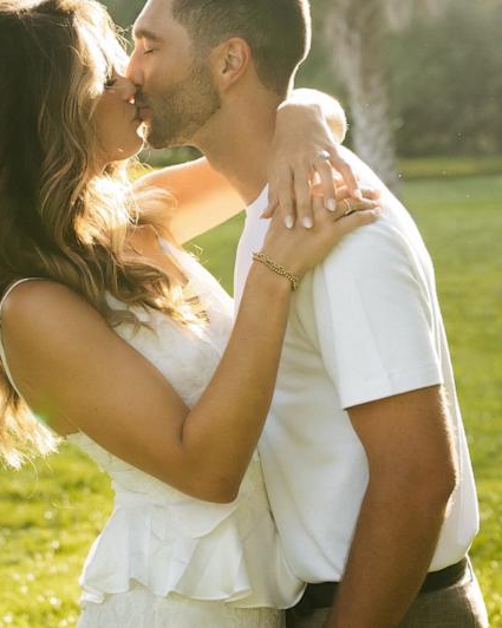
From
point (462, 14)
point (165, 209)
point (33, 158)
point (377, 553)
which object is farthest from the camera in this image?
point (462, 14)

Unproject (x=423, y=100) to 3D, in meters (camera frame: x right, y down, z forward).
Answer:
(5.46, -6.76, 40.82)

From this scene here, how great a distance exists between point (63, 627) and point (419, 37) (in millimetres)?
35327

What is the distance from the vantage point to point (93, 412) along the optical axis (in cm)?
248

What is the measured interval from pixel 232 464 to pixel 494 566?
15.0 feet

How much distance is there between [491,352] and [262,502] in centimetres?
948

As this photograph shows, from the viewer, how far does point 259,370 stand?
2356mm

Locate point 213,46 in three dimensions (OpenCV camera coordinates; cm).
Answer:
(-8, -59, 281)

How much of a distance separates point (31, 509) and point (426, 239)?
11468 millimetres

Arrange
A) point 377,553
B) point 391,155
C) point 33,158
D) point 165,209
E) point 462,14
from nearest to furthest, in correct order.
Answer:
point 377,553, point 33,158, point 165,209, point 391,155, point 462,14

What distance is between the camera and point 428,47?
1547 inches

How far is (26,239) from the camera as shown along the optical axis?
2.70 m

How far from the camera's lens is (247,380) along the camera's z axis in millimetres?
2354

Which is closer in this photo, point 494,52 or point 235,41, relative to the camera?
point 235,41

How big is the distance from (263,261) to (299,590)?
717mm

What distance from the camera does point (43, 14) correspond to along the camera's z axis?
9.12 ft

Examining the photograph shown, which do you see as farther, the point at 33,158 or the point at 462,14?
the point at 462,14

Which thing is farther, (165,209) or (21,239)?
(165,209)

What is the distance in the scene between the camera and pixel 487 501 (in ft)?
25.5

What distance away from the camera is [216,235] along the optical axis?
789 inches

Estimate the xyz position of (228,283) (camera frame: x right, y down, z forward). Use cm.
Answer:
(-29, -39, 1632)

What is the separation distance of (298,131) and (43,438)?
102cm

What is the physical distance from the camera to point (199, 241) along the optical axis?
1885 cm
